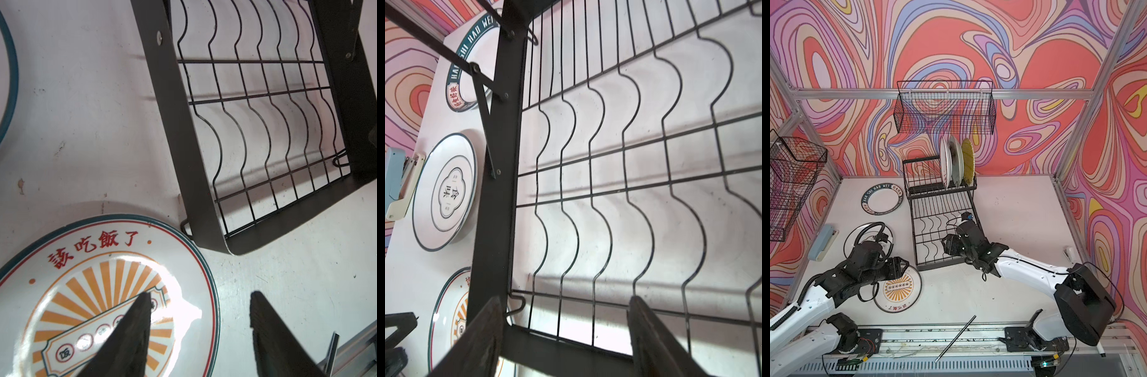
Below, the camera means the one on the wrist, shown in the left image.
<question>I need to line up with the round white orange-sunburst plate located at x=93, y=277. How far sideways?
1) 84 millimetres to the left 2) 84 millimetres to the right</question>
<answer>1)</answer>
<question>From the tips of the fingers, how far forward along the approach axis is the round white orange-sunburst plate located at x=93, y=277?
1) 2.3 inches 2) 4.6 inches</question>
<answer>1)</answer>
